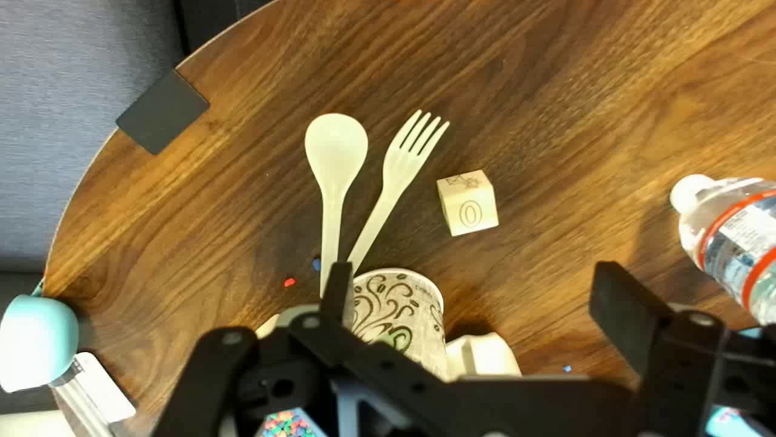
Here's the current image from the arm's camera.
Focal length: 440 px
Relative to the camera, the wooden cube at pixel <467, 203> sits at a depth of 27.3cm.
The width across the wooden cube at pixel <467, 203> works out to 3.3cm.
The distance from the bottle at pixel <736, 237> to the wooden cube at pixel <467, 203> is 14.2cm.
